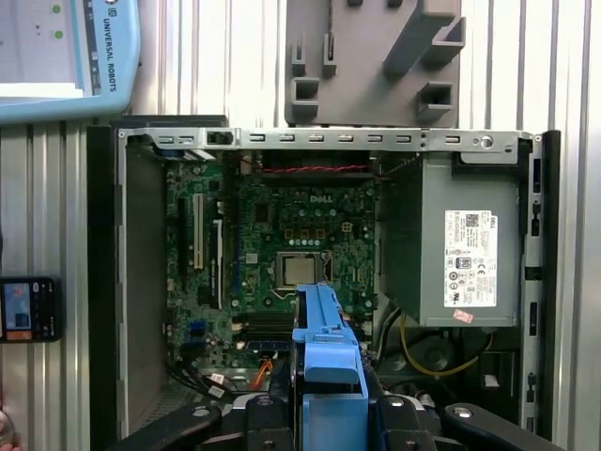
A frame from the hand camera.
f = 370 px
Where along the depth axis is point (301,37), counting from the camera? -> About 43.1 centimeters
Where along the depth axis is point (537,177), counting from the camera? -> About 28.7 centimeters
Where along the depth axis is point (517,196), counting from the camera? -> About 29.4 centimeters
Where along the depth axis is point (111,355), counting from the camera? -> About 28.0 centimeters
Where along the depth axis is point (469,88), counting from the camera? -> About 44.9 centimeters
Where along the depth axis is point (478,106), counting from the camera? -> About 44.9 centimeters
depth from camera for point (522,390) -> About 29.0 centimeters
